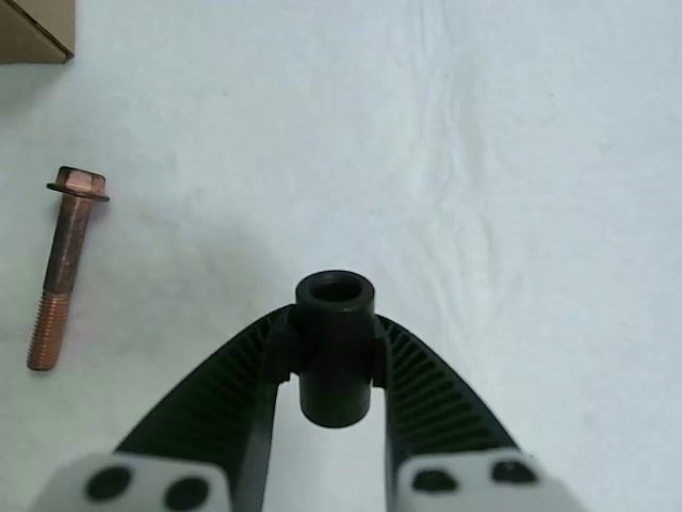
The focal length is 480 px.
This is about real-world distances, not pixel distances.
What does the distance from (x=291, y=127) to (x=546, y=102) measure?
0.320ft

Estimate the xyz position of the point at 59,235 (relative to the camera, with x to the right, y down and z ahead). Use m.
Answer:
(-0.105, -0.008, 0.175)

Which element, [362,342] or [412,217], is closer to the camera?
[362,342]

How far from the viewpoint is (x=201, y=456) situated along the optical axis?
8.2 cm

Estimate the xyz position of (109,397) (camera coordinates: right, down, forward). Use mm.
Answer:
(-90, 53, 180)

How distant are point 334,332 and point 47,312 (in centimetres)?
11.9

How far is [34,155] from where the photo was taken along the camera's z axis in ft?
0.61

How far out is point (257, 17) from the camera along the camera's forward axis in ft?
0.61

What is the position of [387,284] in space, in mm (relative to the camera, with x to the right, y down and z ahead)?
(14, 11, 181)

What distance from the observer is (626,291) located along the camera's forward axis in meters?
0.18

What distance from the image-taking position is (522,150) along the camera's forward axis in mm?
183

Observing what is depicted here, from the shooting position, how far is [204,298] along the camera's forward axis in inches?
7.16

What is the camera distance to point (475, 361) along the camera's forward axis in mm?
180

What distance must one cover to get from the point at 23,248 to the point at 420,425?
169mm

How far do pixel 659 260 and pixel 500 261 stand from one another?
5.9cm

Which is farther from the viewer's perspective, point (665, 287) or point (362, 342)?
point (665, 287)

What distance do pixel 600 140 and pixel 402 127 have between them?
0.07 meters

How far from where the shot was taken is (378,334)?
0.418 ft

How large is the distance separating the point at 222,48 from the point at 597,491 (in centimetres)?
21.8

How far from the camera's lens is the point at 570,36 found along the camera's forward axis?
0.18 metres
